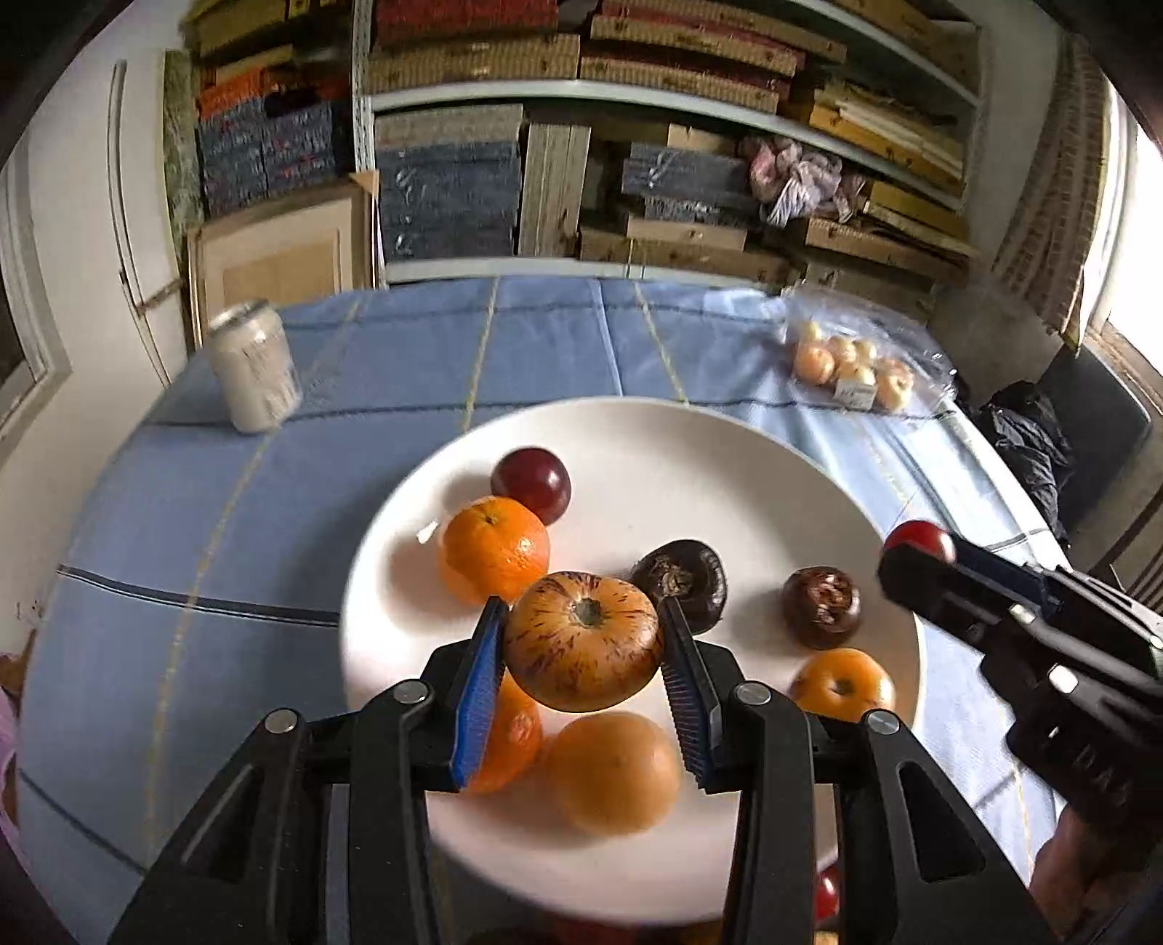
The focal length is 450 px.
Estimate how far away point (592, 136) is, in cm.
95.5
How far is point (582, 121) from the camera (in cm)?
91.5
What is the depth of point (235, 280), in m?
0.870
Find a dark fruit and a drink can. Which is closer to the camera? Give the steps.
Dark fruit: pixel (530, 474), depth ≈ 20.6 cm
Drink can: pixel (252, 362), depth ≈ 23.7 cm
Compare the depths: 20.6 < 23.7
Closer: dark fruit
